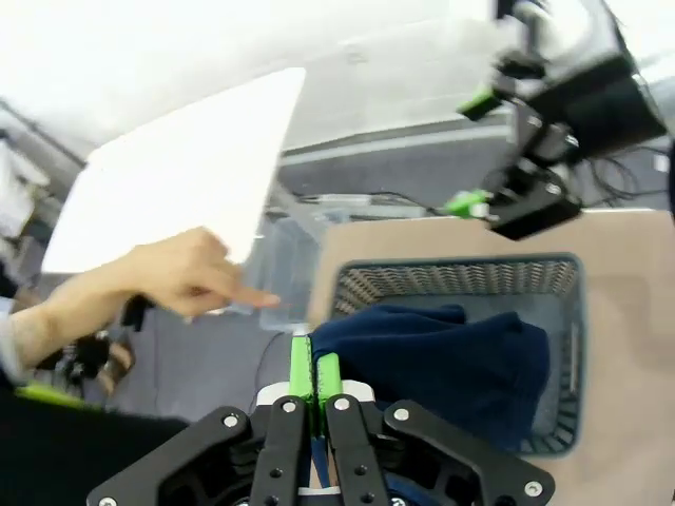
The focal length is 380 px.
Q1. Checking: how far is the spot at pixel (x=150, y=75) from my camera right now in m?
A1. approx. 1.64 m

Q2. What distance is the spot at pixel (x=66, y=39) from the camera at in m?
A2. approx. 1.36 m

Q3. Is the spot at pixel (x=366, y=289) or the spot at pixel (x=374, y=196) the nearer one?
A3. the spot at pixel (x=366, y=289)

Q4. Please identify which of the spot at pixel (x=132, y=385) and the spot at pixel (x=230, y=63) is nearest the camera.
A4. the spot at pixel (x=230, y=63)

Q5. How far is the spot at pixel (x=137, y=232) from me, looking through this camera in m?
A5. approx. 0.98 m

